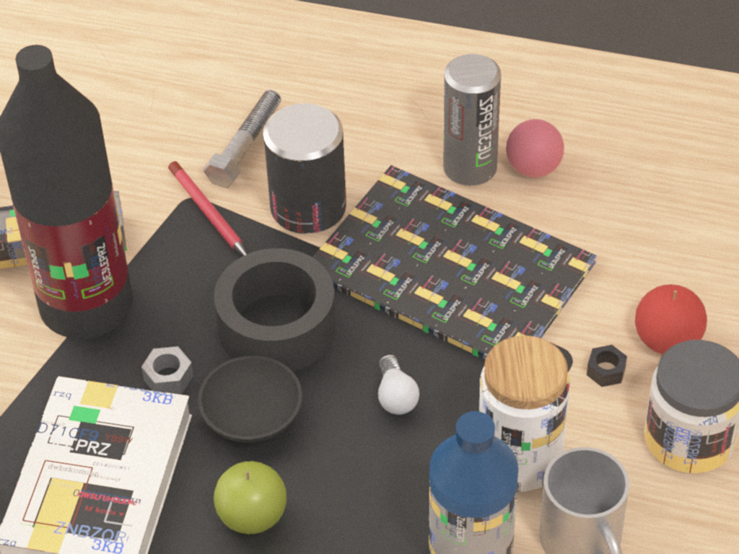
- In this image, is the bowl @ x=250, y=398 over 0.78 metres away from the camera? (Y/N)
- Y
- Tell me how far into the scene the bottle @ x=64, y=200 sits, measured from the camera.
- ~1.60 metres
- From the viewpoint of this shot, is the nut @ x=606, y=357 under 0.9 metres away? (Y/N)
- N
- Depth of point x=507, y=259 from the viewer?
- ~1.78 metres
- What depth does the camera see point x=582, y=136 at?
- ~1.90 metres
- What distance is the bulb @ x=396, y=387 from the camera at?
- ~1.66 metres
